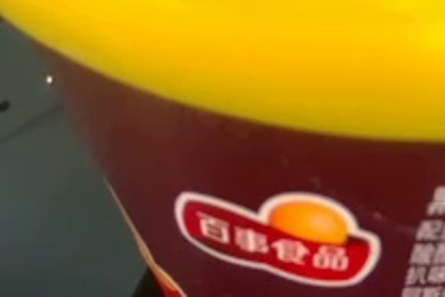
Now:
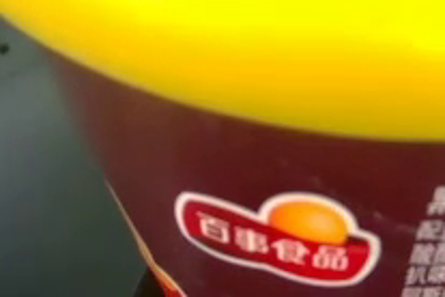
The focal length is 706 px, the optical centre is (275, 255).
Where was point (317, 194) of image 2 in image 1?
on the gripper
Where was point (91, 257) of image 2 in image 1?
out of view
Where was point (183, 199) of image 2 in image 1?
on the gripper
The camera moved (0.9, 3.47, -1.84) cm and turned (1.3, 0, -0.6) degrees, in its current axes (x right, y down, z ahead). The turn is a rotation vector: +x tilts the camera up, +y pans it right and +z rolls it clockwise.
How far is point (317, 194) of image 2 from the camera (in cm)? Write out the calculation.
In image 1: it moves with the camera, so can't triangulate
Estimated depth ≈ 4.6 cm
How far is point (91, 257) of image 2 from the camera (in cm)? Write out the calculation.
In image 1: out of view, so can't triangulate
Estimated depth ≈ 27.9 cm
